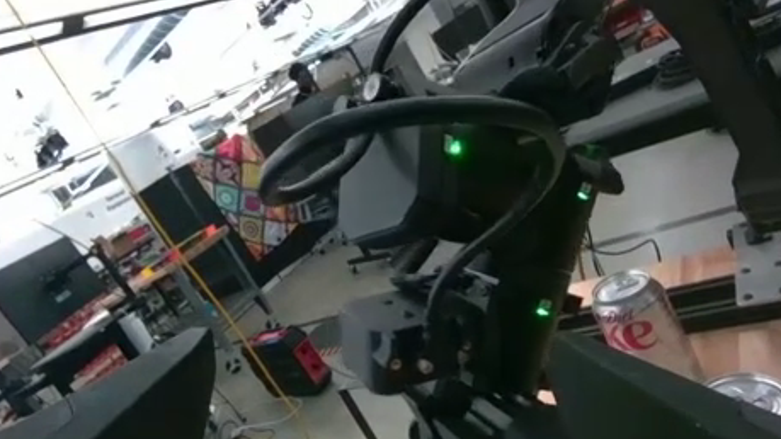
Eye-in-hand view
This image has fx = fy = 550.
To point right at the dark-labelled can at (x=754, y=388), the image-frame shift for the gripper is down.
The approach-axis offset between the TCP and the dark-labelled can at (x=754, y=388) is 18.9 cm.
The side offset from the fingertips to the dark-labelled can at (x=754, y=388) works out to 24.6 cm to the right.
